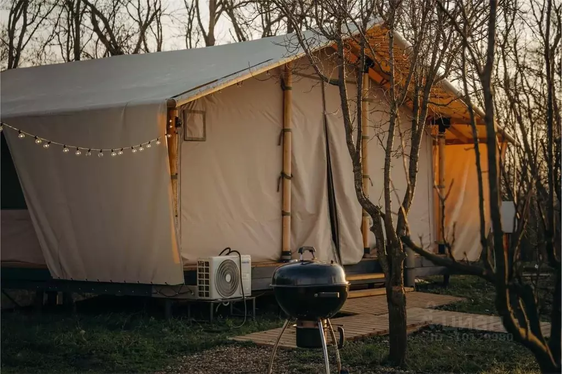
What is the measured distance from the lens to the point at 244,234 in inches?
327

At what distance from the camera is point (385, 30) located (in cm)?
828

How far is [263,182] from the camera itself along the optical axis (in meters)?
8.52

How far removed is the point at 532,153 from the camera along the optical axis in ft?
8.27

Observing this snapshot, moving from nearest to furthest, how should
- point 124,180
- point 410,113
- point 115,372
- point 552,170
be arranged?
point 552,170 < point 115,372 < point 124,180 < point 410,113

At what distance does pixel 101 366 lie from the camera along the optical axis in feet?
18.6

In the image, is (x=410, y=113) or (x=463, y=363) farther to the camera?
(x=410, y=113)

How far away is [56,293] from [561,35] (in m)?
7.76

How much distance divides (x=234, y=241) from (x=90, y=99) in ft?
7.33

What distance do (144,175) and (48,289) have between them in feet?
6.81

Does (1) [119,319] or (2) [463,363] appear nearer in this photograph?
(2) [463,363]

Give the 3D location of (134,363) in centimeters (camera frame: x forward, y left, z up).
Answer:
(571, 116, -141)

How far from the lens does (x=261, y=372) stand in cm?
542

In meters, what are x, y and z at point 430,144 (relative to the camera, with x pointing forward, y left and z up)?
(11.18, -2.33, 0.67)

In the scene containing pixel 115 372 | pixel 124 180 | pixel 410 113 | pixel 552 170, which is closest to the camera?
pixel 552 170

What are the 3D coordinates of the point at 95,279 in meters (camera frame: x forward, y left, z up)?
(7.56, 1.95, -0.98)

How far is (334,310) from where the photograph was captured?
14.9ft

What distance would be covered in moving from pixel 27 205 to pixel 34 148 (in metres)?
0.64

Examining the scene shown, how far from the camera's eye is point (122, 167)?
7.20 m

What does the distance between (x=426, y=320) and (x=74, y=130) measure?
409 centimetres

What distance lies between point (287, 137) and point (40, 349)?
386cm

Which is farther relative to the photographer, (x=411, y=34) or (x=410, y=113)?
(x=410, y=113)

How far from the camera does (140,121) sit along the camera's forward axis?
6930mm
